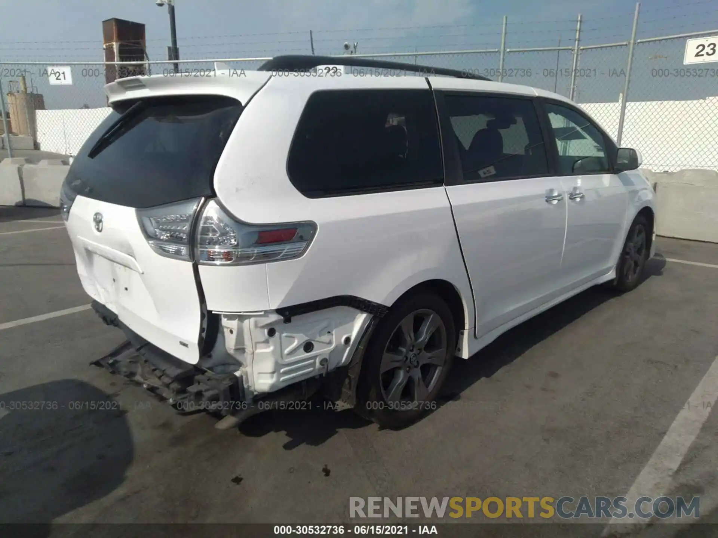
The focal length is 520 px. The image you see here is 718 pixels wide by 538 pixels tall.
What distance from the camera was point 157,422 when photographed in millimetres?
3100

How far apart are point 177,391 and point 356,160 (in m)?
1.40

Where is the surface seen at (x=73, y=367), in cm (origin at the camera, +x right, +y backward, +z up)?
(-205, -372, -71)

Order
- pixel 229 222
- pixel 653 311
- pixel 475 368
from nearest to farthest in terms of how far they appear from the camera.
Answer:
pixel 229 222
pixel 475 368
pixel 653 311

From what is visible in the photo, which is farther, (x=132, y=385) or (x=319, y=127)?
(x=132, y=385)

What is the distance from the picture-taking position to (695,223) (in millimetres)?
7973

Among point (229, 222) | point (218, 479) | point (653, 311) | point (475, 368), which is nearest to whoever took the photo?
point (229, 222)

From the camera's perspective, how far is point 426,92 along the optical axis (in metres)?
2.98

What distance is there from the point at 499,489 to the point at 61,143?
23435 mm

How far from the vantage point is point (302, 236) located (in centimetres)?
225

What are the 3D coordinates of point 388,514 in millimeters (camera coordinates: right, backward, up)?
(139, -2424, -1151)

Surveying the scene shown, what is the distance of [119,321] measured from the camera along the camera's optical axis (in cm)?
286

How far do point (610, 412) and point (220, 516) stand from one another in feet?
7.82

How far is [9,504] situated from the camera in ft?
7.96

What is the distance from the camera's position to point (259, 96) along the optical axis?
90.2 inches

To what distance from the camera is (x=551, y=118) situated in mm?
3932

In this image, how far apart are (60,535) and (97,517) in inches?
6.0

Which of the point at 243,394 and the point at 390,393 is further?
the point at 390,393

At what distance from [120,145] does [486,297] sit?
230cm

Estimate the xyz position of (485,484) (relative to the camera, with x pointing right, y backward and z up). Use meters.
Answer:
(0.63, -2.59, -1.08)

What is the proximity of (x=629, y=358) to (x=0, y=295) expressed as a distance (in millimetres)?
5885

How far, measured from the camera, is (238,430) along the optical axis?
3.04 metres

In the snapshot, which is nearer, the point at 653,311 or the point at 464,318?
the point at 464,318
